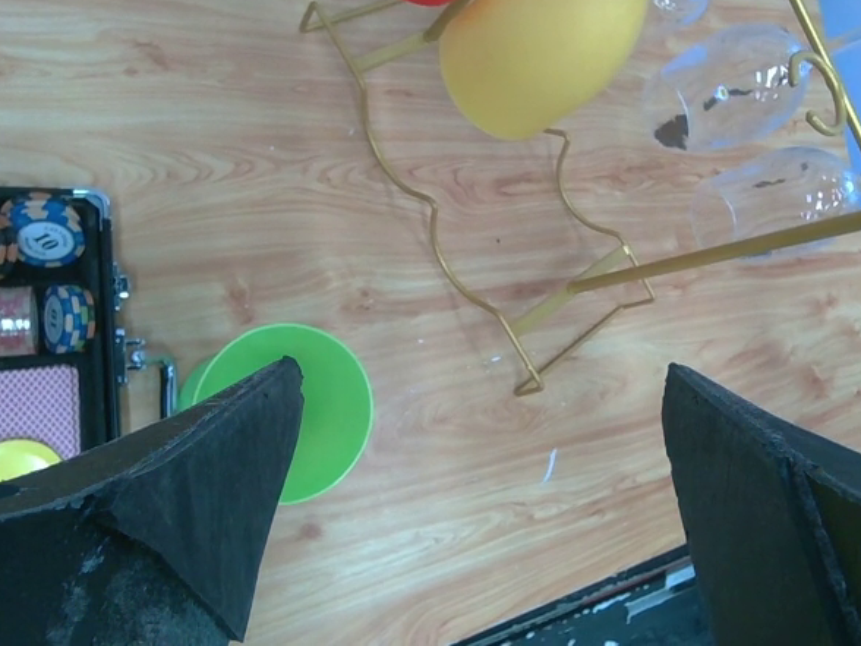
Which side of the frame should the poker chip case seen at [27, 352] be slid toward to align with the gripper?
right
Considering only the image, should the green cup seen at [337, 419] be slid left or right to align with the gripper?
right
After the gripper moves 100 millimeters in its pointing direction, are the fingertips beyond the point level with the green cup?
yes
